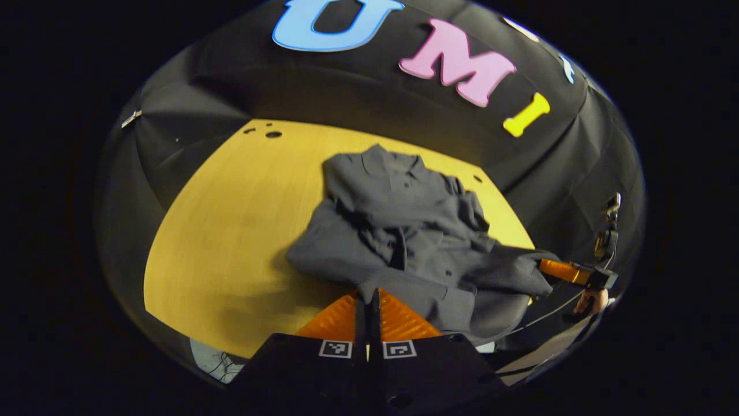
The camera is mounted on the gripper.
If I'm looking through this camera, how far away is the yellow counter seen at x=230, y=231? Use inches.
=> 10.2 inches
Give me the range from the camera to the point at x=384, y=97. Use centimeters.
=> 46.1 centimeters
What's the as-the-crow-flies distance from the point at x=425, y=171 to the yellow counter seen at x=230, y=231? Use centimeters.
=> 55.8 centimeters
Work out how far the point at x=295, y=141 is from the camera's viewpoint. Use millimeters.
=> 493 millimeters
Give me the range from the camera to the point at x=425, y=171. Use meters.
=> 0.564 meters
